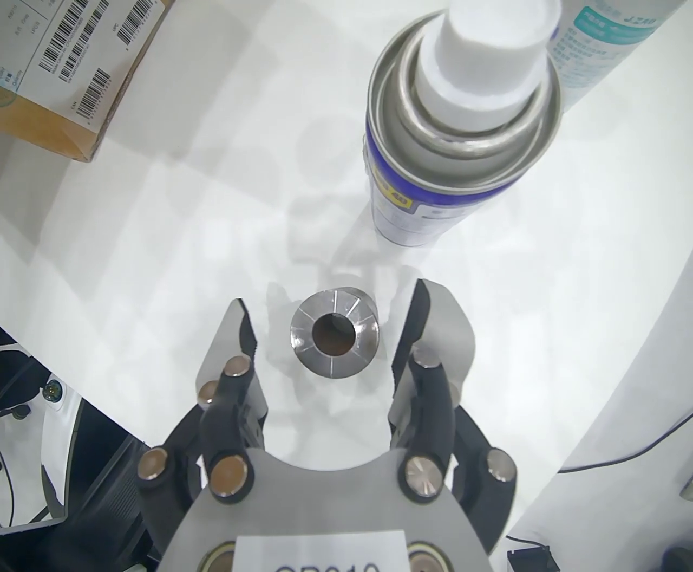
camera to the spot at pixel x=551, y=374 longer than camera to the spot at pixel x=590, y=543? Return a boolean.

False

Guess how far the spot at pixel x=187, y=389 is from the lens. Use m. Roughly is fine.

About 0.18m.

Depth to the spot at pixel x=79, y=202, please. Use m. Roughly is fine.

About 0.19m.

Which is more close to camera, the spot at pixel x=587, y=413 or the spot at pixel x=109, y=456?

The spot at pixel x=587, y=413.

How far is the spot at pixel x=79, y=202 to the spot at pixel x=587, y=413 (m)? Roughly is fine.

About 0.36m.

The spot at pixel x=529, y=357 — depth (m)? Roughly is fine.

About 0.14m.

